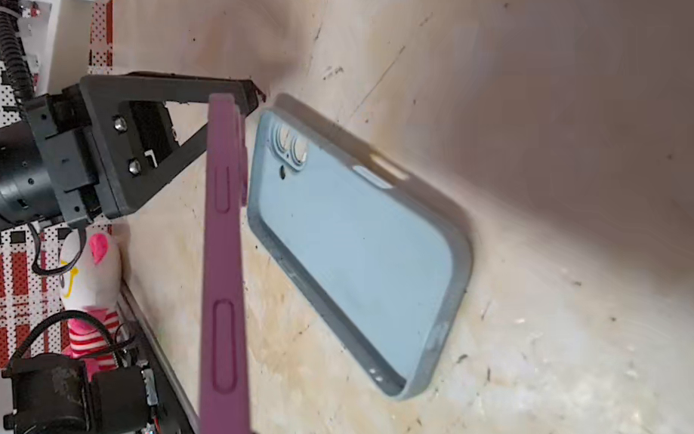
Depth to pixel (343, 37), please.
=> The depth is 23.7 cm.
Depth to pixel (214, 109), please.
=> The depth is 13.4 cm.
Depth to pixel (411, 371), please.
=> The depth is 21.1 cm.
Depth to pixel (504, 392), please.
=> The depth is 18.6 cm.
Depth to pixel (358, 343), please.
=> The depth is 24.4 cm.
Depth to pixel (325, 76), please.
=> The depth is 25.1 cm.
